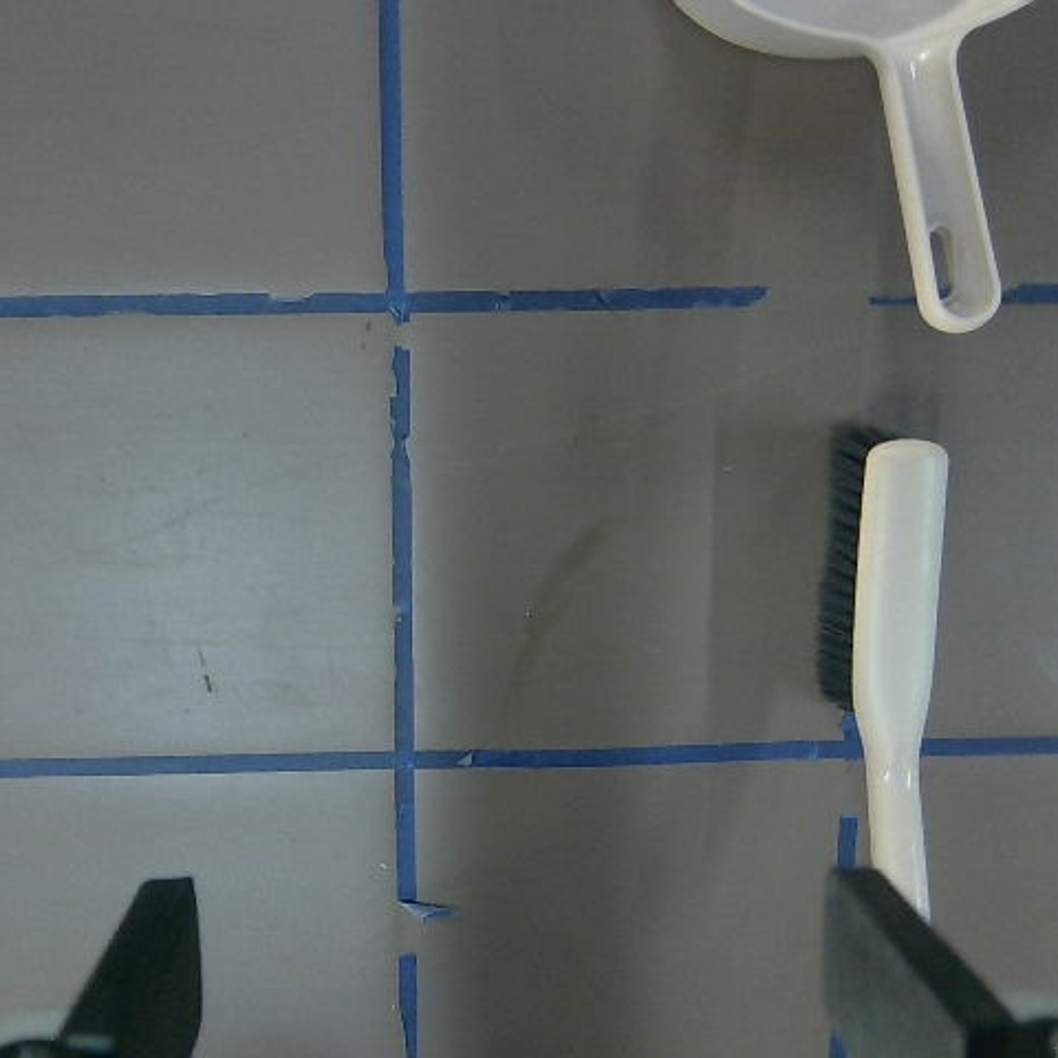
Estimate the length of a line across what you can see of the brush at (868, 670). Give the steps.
True span ≈ 5.6 cm
Endpoints: (818, 669), (930, 673)
Apparent span = sqrt((930 - 818)^2 + (673 - 669)^2) = 112 px
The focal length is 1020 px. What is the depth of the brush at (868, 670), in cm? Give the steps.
Distance = focal length * true span / apparent span = 1020 * 5.6 / 112 = 51.0 cm
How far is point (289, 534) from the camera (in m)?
0.526
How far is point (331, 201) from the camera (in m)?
0.502
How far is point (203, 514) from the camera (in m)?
0.524
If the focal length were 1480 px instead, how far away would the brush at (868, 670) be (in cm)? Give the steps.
Distance = focal length * true span / apparent span = 1480 * 5.6 / 112 = 74.0 cm
